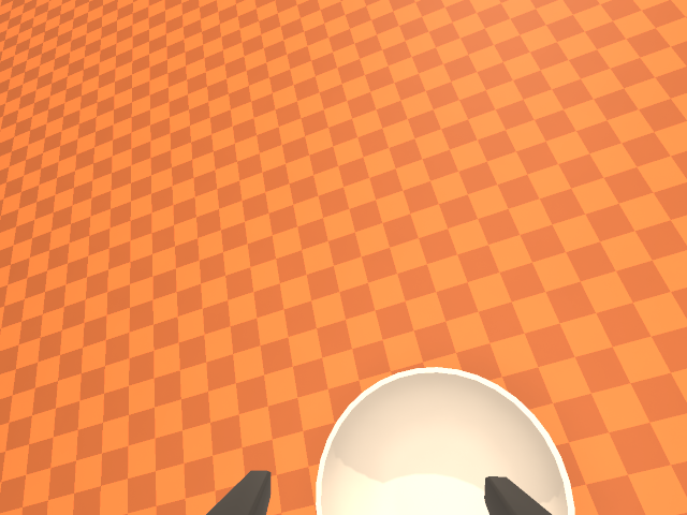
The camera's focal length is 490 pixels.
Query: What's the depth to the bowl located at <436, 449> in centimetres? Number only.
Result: 28.7
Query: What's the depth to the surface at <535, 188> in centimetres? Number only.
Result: 34.3
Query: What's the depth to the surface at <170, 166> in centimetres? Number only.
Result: 45.8
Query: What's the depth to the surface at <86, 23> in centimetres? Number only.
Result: 61.1
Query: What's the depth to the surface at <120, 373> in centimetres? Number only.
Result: 37.6
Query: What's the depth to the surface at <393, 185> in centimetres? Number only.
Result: 37.8
